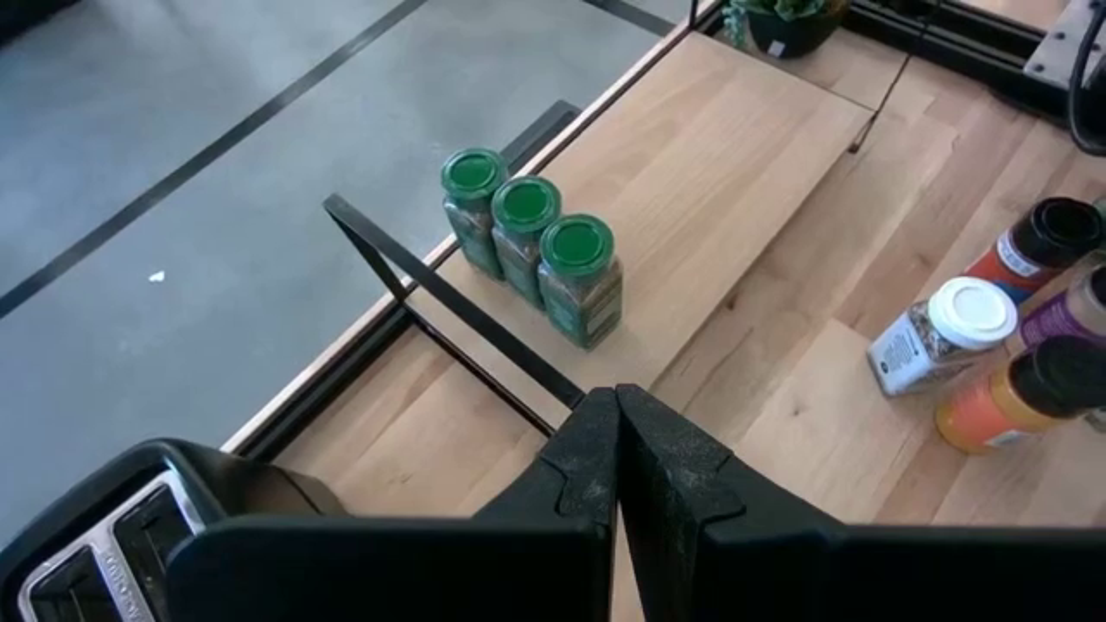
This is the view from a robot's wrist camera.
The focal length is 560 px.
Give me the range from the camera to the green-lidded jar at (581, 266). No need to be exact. 33 cm.
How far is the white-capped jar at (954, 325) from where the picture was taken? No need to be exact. 34 cm.
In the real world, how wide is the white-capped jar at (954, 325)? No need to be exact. 5 cm.
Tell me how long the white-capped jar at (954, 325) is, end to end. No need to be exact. 10 cm.
